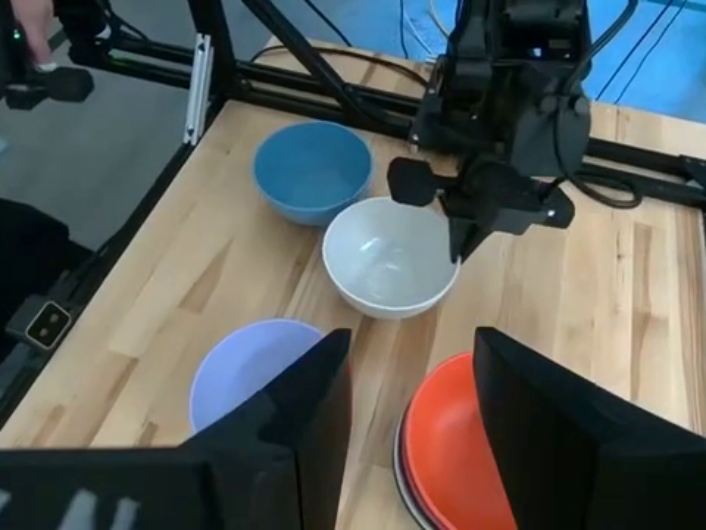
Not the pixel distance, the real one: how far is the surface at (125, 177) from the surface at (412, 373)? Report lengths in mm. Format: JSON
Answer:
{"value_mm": 1669}
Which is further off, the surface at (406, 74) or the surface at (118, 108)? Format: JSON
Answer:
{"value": "surface at (118, 108)"}
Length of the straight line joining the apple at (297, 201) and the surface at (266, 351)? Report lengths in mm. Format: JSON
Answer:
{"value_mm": null}
